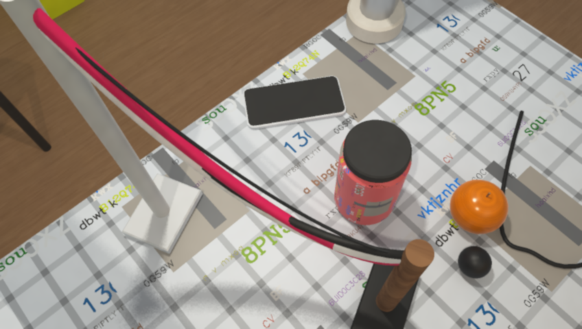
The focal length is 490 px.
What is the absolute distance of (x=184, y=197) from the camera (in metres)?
0.664

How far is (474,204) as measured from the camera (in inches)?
23.62

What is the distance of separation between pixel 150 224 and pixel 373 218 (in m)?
0.291

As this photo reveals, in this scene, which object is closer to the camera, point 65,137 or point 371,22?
point 371,22

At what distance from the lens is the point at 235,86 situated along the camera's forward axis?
1.614 m

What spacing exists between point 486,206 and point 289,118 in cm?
29.7

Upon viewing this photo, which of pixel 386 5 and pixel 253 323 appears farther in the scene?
pixel 386 5

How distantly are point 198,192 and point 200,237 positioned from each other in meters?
0.061

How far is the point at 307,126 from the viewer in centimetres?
72.9

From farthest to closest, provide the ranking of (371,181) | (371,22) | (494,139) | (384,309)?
(371,22) > (494,139) > (384,309) > (371,181)

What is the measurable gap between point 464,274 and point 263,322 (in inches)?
10.03

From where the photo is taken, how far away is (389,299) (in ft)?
1.755

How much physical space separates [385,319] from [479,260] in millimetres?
134

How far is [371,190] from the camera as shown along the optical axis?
0.553m

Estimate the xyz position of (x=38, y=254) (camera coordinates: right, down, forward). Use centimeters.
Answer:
(-33.3, 11.9, 64.7)

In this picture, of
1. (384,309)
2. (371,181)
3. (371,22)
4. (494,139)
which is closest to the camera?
(371,181)

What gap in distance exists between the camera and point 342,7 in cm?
176.5

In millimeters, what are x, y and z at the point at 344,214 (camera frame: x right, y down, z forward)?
(71, 66, 646)

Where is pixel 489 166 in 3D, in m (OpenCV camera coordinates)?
(0.279, 0.002, 0.692)

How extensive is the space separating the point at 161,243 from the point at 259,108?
9.58 inches

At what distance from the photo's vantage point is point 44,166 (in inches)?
58.80

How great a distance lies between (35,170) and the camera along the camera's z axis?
1.488m

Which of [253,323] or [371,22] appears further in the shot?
[371,22]
